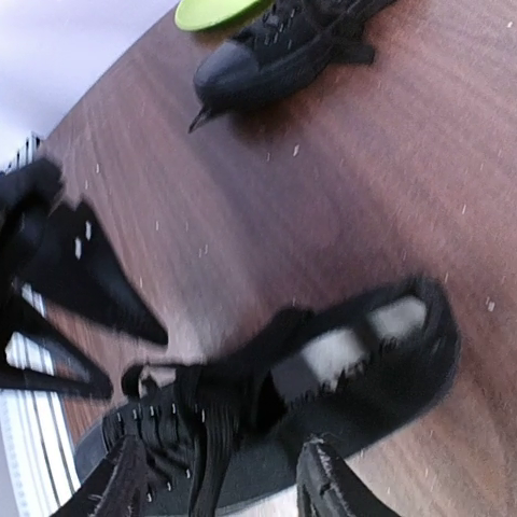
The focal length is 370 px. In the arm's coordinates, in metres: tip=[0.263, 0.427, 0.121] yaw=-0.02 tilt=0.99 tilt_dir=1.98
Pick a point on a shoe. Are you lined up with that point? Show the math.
Shoe: pixel (246, 420)
Spot straight below the gripper: (328, 431)
Error right in the image ~ -0.016 m
Error up in the image ~ 0.009 m
Image right, in the arm's axes = (cos(yaw), sin(yaw)) = (cos(-0.02), sin(-0.02)) = (1.000, -0.020)
Image up, in the arm's axes = (-sin(yaw), cos(yaw)) = (0.020, 1.000)
Move = error right * image right + error up * image up = -0.016 * (1.000, -0.020) + 0.009 * (0.020, 1.000) = (-0.016, 0.009) m
Target = tip + move = (0.263, 0.427) + (-0.016, 0.009) = (0.247, 0.436) m
Distance to move = sqrt((-0.016)**2 + 0.009**2) = 0.018 m
Lined up (within 0.02 m)? 0.018 < 0.02, so yes
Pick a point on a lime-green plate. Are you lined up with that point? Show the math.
Lime-green plate: pixel (195, 15)
Spot straight below the gripper: (328, 431)
Error right in the image ~ -0.075 m
Error up in the image ~ 0.435 m
Image right, in the arm's axes = (cos(yaw), sin(yaw)) = (cos(-0.02), sin(-0.02)) = (1.000, -0.020)
Image up, in the arm's axes = (-sin(yaw), cos(yaw)) = (0.020, 1.000)
Move = error right * image right + error up * image up = -0.075 * (1.000, -0.020) + 0.435 * (0.020, 1.000) = (-0.066, 0.436) m
Target = tip + move = (0.263, 0.427) + (-0.066, 0.436) = (0.197, 0.863) m
Distance to move = sqrt((-0.066)**2 + 0.436**2) = 0.441 m
Lined up (within 0.02 m)? 0.441 >= 0.02, so no
